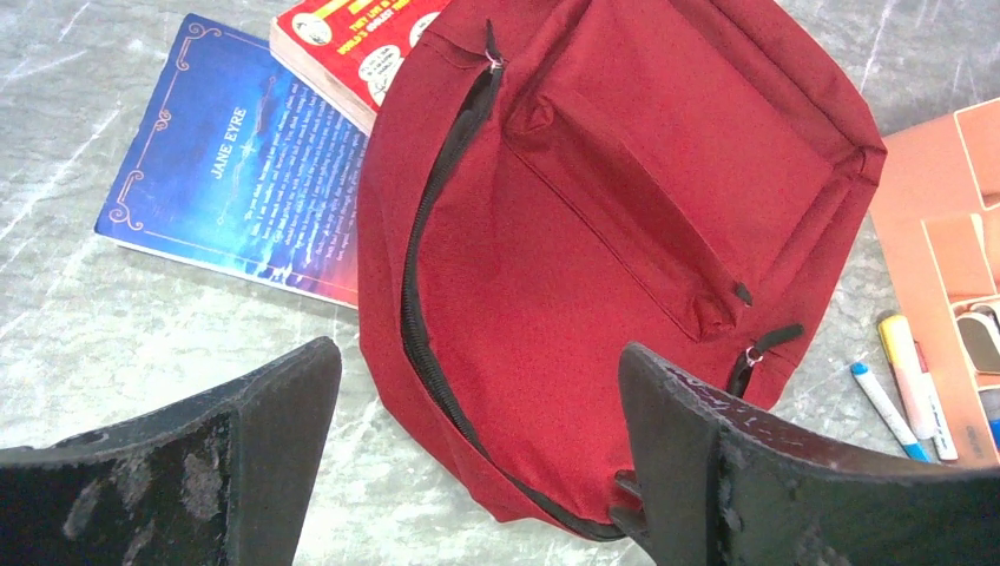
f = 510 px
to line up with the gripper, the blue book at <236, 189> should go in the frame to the right.
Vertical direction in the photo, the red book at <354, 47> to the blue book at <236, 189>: down.
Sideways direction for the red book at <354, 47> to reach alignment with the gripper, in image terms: right.
